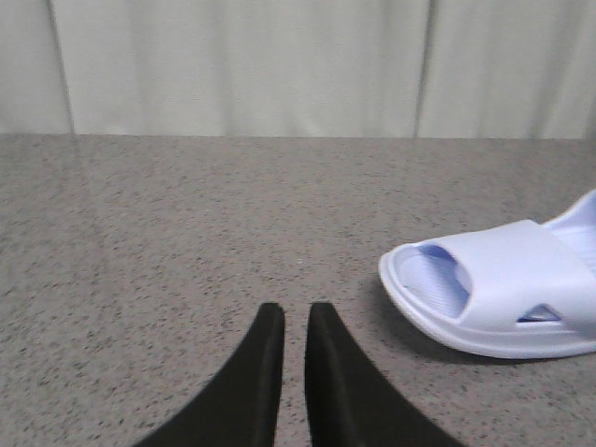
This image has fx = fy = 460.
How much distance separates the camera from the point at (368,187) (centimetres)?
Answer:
approximately 49.0 cm
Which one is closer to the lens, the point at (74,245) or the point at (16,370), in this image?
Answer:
the point at (16,370)
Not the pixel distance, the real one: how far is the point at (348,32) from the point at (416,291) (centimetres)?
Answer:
approximately 36.9 cm
